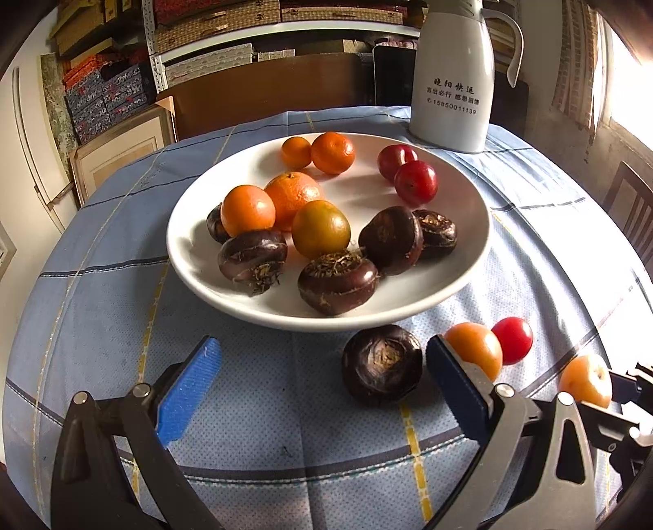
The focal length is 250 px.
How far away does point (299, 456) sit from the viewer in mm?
96

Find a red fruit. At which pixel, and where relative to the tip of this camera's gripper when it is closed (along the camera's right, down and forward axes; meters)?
(514,339), offset (0.105, 0.004, -0.026)

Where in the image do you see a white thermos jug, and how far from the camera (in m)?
(451, 77), 0.247 m

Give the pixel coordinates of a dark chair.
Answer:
(630,208)

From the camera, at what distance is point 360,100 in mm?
923

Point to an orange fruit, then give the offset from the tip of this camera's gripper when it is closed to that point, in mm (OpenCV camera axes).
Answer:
(475, 348), offset (70, 2, -35)

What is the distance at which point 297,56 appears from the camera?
0.761 metres

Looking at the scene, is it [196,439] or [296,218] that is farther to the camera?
[296,218]

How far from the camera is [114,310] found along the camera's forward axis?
6.13 inches

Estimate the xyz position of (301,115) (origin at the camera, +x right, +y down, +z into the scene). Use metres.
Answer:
(-0.045, -0.318, 0.454)

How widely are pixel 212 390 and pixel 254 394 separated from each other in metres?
0.025

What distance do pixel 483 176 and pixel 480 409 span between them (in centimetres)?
31.1

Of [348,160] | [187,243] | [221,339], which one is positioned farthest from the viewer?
[348,160]

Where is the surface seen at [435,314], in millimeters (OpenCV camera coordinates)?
(70, 29, 144)

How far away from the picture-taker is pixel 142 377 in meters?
0.121

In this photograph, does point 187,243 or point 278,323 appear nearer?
point 278,323

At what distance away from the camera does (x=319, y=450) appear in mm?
98

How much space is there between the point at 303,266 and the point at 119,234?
0.246 meters

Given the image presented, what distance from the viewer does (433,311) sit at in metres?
0.146

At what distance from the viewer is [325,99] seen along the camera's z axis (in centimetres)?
90.5

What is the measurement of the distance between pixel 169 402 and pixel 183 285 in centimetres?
12.7

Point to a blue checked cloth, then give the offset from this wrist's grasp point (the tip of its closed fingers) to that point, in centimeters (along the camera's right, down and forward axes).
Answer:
[285, 428], offset (-1.8, 4.5, -2.4)

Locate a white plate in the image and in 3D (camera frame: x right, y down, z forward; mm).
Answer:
(457, 281), at (67, 7, 113)
